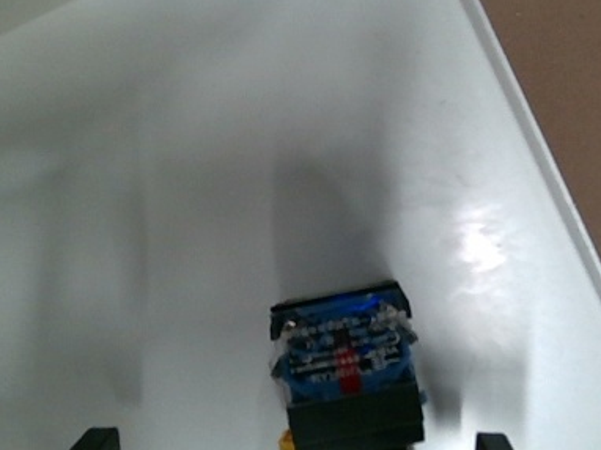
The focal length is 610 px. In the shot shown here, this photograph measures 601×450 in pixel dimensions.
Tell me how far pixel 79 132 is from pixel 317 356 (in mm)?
98

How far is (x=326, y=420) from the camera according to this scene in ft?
0.480

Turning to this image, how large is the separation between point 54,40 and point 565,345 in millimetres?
174

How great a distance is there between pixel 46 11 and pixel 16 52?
15 millimetres

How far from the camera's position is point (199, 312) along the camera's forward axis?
180mm

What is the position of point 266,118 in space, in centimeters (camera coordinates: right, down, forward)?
(-1.0, -3.1, 17.8)

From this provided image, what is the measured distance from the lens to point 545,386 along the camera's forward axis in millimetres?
169

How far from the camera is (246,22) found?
179 mm

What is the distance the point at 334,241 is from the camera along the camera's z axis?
17.6cm

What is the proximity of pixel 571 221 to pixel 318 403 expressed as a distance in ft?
0.477

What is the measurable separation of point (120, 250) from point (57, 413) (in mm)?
52

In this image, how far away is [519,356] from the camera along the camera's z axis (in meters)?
0.170

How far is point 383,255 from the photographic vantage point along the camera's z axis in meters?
0.175

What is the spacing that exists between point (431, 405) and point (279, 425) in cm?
4.5

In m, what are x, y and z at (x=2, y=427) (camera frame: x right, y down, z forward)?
(-0.088, 0.060, 0.186)

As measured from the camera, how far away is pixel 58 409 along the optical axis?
184mm

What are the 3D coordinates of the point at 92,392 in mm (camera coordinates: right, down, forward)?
(-61, 49, 184)

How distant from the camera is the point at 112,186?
0.183 meters
